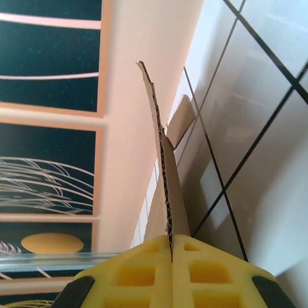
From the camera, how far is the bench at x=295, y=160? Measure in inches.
5.1
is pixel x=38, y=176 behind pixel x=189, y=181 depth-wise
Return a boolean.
True
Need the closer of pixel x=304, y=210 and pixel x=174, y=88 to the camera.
pixel x=304, y=210
